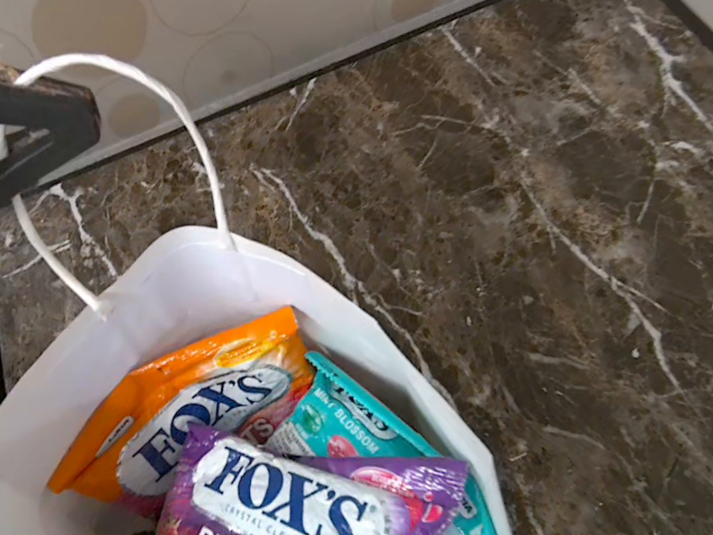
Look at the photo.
spatial distance the surface at <568, 289> to the orange packet at <158, 399> (inches): 14
spatial distance the teal packet at <352, 422> to the surface at <582, 384> (inches): 11
spatial distance the surface at <626, 254> to the surface at <124, 343> (inches): 17
spatial distance the surface at <369, 352> to the surface at <182, 448> (inches): 4
nearer of the surface at <568, 289> and the orange packet at <158, 399>: orange packet at <158, 399>
